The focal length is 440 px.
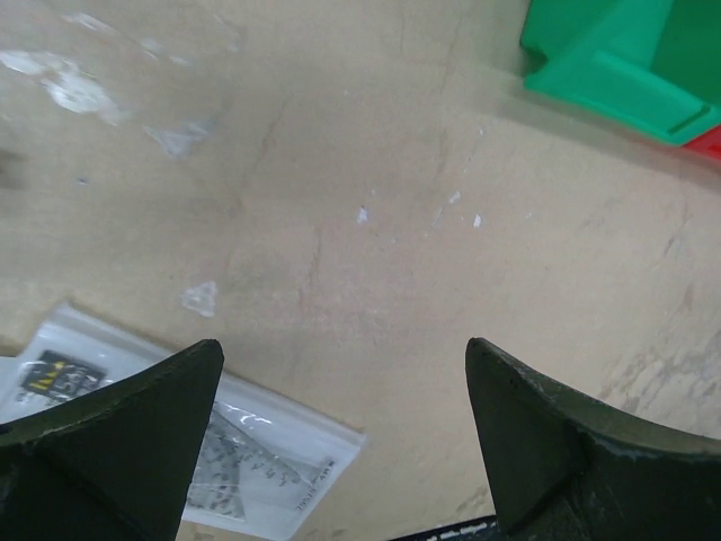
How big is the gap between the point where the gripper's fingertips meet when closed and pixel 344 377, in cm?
10.2

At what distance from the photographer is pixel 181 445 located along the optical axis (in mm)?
114

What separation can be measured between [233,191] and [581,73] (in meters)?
0.165

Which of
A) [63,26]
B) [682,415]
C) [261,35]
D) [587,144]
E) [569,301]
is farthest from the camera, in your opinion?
[682,415]

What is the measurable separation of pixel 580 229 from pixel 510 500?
0.739ft

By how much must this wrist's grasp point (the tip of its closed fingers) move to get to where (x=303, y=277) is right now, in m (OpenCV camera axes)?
(-0.022, -0.023, 0.067)

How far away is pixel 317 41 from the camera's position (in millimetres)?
183

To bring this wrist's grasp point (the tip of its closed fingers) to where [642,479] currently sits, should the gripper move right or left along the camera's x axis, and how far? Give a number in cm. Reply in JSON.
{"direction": "right", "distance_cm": 4.4}

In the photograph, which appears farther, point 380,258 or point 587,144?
point 587,144

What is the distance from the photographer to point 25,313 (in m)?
0.171

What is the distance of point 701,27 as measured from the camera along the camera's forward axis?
0.240 m

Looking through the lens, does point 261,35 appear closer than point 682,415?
Yes

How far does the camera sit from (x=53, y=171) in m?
0.160

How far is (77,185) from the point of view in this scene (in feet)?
0.540

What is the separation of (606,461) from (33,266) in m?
0.196

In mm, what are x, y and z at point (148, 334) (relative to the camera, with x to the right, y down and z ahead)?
(-97, 26, 193)

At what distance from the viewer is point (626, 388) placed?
37.1cm

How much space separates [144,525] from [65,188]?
0.129m

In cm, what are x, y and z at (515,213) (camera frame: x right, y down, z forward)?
(8.8, -3.6, 25.8)

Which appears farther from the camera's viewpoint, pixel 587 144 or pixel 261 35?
pixel 587 144

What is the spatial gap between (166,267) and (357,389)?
124 mm

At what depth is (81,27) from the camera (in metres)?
0.151

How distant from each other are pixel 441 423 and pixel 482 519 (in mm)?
119

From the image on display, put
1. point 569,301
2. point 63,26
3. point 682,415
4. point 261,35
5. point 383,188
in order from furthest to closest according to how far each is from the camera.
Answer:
point 682,415
point 569,301
point 383,188
point 261,35
point 63,26

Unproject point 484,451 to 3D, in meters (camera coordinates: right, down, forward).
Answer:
(0.034, 0.051, 0.125)

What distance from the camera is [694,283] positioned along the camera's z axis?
36.2cm

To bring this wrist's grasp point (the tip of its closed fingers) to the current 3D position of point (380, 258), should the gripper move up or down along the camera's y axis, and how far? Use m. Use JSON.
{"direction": "up", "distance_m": 0.033}
